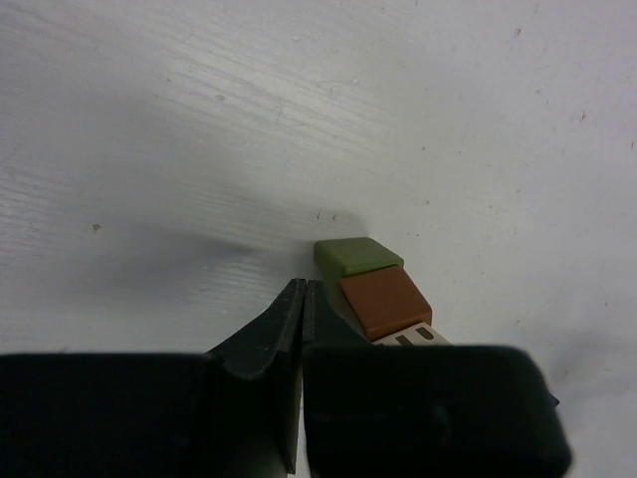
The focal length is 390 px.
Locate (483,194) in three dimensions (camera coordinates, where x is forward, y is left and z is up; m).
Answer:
(0.214, -0.088, 0.026)

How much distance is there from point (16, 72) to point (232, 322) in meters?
0.117

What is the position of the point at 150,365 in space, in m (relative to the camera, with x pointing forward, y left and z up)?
(0.034, 0.015, -0.011)

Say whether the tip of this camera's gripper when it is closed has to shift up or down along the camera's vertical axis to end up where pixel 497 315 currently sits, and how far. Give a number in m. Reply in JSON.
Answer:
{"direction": "down", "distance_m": 0.024}

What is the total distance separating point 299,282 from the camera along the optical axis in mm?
139

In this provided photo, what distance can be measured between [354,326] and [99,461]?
121 millimetres

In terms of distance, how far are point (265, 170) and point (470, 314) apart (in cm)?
16.3

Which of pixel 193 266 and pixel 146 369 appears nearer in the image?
pixel 146 369

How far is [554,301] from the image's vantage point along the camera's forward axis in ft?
0.923

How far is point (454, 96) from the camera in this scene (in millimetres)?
184

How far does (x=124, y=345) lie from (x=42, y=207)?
6.2 cm

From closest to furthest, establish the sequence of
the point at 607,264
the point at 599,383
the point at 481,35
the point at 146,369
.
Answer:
1. the point at 146,369
2. the point at 481,35
3. the point at 607,264
4. the point at 599,383

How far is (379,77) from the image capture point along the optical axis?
0.541 feet

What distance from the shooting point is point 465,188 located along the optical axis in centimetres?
20.7

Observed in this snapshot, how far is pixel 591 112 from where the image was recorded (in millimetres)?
228

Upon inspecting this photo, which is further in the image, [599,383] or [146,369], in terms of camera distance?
[599,383]

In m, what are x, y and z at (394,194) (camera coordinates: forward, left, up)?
(0.189, -0.034, 0.023)

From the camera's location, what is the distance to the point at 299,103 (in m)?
0.154

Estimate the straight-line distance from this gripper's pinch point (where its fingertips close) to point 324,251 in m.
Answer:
0.031

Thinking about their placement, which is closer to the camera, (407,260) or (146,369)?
(146,369)

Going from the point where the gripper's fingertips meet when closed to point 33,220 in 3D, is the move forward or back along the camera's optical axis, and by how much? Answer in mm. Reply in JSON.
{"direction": "back", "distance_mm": 18}

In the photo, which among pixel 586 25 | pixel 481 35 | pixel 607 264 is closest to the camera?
pixel 481 35

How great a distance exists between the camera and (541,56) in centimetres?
19.8

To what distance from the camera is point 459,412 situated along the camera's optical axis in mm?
31

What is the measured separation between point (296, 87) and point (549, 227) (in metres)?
0.191

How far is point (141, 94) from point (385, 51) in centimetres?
9.8

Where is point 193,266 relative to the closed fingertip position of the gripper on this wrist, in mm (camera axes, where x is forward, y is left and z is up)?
(11, 46, 14)
